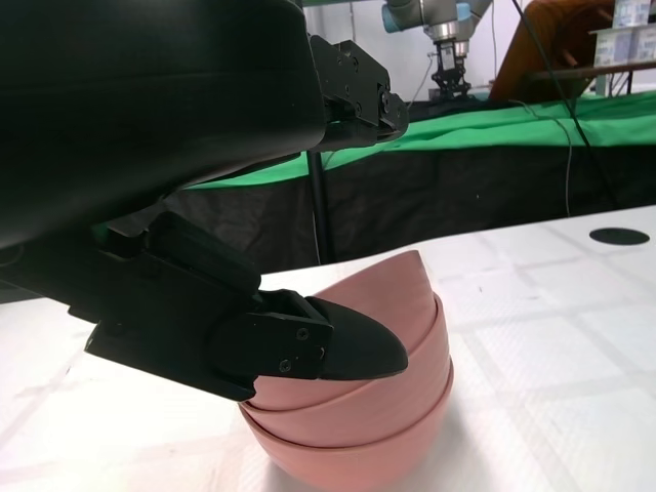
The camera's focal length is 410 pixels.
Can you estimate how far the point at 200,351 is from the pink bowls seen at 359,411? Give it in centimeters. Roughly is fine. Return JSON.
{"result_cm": 10}

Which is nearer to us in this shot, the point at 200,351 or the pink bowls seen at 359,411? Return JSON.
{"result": "point at 200,351"}

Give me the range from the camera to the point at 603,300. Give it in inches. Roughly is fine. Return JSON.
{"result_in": 14}

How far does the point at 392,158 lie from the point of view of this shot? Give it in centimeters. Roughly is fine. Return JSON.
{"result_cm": 72}

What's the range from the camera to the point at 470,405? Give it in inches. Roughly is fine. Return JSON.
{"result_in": 10}

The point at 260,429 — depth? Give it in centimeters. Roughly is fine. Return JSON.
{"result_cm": 18}

